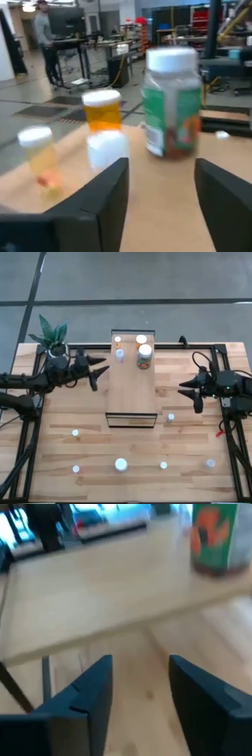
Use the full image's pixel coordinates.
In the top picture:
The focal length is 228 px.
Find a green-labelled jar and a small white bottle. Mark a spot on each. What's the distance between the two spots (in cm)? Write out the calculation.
Green-labelled jar: at (173, 101), depth: about 22.3 cm
Small white bottle: at (106, 148), depth: about 16.8 cm
Difference across the image: about 7.0 cm
Depth difference = 22.3 - 16.8 = 5.5 cm
Total distance = sqrt(difference across the image^2 + depth difference^2) = sqrt(7.0^2 + 5.5^2) = 8.9 cm
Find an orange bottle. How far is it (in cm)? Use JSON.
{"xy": [103, 110], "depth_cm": 26.1}
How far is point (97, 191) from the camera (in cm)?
7.1
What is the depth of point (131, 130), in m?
0.331
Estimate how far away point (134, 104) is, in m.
3.284
